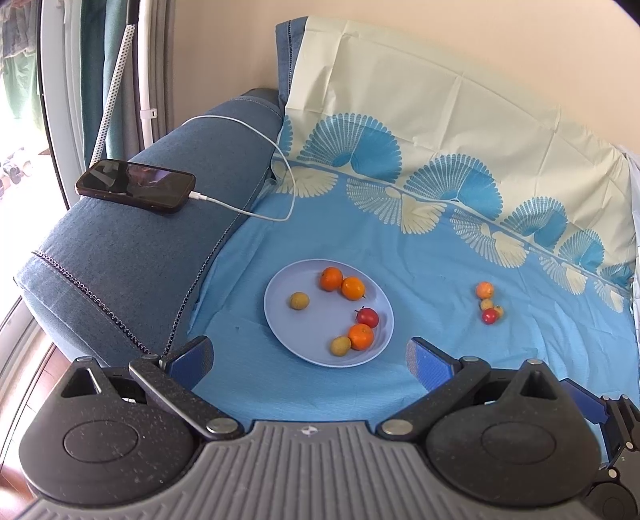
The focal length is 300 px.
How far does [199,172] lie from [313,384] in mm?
327

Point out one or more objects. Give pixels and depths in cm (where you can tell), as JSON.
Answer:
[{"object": "pale blue plate", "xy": [280, 320], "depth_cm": 40.5}, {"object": "patterned cloth", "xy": [440, 132], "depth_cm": 61.4}, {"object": "white charging cable", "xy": [256, 214]}, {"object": "dark phone", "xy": [136, 186], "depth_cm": 30.7}, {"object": "red fruit", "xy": [367, 317], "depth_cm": 42.1}]

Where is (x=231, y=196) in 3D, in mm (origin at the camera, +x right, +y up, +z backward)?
(-127, 112, -449)

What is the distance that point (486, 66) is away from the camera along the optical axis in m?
0.50

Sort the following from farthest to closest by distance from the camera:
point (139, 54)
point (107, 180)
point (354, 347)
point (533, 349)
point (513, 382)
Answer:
1. point (139, 54)
2. point (533, 349)
3. point (354, 347)
4. point (107, 180)
5. point (513, 382)

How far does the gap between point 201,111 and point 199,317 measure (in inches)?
31.57

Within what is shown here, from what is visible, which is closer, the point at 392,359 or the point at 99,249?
the point at 99,249

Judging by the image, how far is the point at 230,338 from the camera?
37.7cm

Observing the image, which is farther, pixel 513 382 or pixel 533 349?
pixel 533 349

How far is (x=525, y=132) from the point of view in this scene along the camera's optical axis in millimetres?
558

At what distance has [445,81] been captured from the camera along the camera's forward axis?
0.54 meters

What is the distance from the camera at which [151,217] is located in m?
0.30

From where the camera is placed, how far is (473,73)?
20.36 inches

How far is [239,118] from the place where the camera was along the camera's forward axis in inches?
21.55

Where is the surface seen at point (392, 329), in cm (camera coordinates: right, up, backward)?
(11.6, -8.9, -41.0)

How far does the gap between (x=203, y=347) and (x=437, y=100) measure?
0.71 metres

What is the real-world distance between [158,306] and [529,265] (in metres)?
0.81

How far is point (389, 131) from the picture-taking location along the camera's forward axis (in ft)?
2.09
